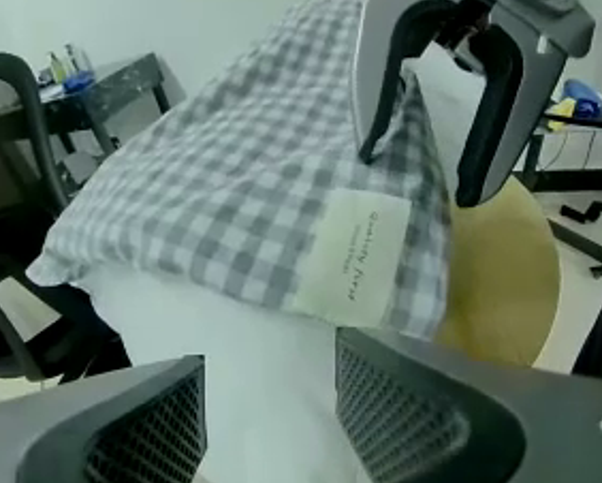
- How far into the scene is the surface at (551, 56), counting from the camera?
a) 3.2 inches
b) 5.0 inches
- b
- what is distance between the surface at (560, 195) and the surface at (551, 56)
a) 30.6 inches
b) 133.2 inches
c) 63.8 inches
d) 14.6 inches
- c
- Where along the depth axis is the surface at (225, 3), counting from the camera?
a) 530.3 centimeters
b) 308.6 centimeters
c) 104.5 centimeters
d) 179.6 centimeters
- c
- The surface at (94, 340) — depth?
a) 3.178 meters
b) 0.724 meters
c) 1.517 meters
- b
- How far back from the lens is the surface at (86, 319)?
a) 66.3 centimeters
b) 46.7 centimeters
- a
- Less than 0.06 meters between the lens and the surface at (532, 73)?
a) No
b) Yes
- a
